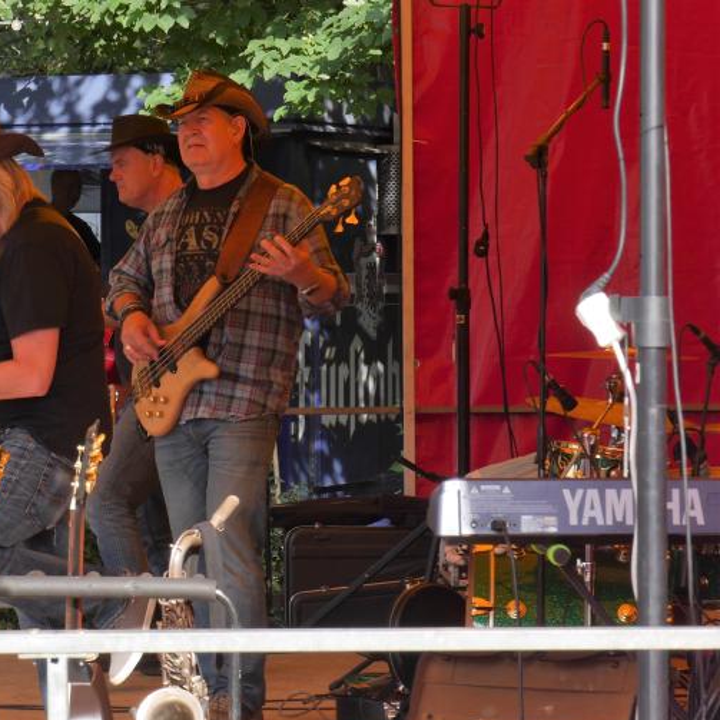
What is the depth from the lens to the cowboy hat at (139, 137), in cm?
850.0
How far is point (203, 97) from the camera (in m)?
7.47
